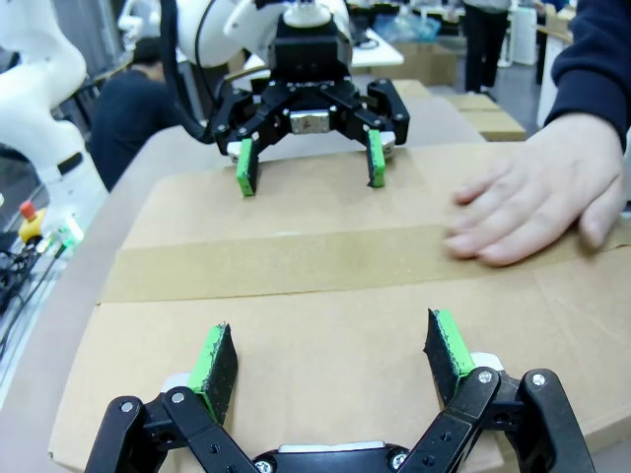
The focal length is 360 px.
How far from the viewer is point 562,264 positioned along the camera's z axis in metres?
0.166

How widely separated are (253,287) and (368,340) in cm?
6.6

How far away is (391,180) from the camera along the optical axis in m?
0.245

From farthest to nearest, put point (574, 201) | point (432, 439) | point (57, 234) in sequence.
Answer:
point (57, 234)
point (574, 201)
point (432, 439)

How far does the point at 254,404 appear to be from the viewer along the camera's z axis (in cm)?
13.4

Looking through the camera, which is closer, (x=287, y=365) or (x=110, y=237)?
(x=287, y=365)

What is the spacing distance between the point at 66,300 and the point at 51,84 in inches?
15.79

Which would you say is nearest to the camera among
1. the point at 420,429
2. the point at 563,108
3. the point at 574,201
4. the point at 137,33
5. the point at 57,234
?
the point at 420,429

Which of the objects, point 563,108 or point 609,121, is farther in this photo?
point 563,108

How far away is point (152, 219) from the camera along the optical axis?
0.794 feet

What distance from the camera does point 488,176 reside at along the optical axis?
8.25 inches

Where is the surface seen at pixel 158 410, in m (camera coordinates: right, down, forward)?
(-0.048, 0.050, 0.094)

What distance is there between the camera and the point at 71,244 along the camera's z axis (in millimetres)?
597

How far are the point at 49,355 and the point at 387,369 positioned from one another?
0.340 m

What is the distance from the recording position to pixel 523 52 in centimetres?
336.1

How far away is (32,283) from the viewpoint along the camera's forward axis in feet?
1.861

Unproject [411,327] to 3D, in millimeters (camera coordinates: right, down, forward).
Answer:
(42, 37, 155)

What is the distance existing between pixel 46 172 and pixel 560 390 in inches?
28.51

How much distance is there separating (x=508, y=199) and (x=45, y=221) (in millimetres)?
799

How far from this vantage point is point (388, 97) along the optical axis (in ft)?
0.858

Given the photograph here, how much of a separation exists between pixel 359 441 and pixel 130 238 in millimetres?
197

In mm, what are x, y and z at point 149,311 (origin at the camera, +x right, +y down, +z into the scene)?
(-90, 36, 177)

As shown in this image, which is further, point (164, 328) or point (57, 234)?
point (57, 234)
